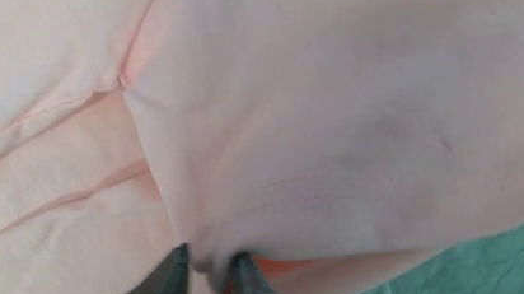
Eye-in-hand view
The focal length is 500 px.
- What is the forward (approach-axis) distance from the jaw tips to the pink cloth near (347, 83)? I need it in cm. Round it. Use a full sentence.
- The axial distance from the jaws to the pink cloth near (347, 83) is 6 cm.
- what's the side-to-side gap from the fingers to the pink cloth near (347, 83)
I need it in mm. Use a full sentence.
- The lateral move that lines the hand up with the pink cloth near (347, 83) is 46 mm to the right.
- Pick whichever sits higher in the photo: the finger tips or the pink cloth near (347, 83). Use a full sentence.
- In the photo, the pink cloth near (347, 83) appears higher than the finger tips.
